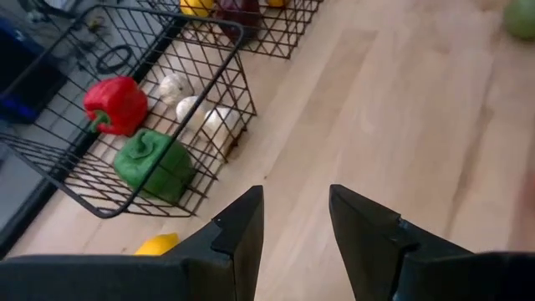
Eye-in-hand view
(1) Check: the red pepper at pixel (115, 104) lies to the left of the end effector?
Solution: Yes.
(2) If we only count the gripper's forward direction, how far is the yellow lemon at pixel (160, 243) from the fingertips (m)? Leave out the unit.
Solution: 0.135
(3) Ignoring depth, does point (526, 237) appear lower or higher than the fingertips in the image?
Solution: Lower.
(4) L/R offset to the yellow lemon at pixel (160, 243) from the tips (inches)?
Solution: left 4.9
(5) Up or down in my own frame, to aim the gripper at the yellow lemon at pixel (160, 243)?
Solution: down
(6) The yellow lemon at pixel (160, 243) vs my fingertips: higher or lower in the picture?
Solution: Lower.
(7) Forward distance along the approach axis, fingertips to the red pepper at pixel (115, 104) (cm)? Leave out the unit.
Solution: 27.3
